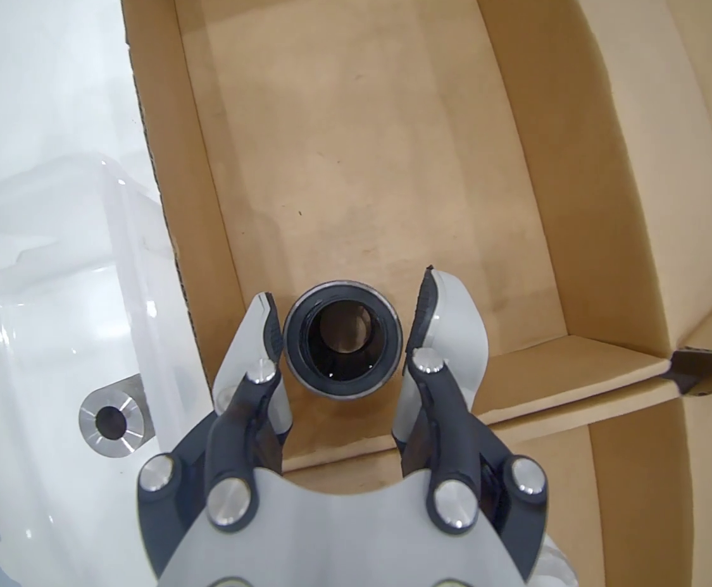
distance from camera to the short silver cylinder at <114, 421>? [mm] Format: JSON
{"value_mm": 154}
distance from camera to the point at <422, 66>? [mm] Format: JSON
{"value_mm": 193}
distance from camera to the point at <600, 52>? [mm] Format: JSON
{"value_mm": 129}
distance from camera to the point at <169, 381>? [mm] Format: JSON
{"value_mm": 105}
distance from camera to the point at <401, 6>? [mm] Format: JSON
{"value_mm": 193}
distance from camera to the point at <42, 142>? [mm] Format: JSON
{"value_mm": 201}
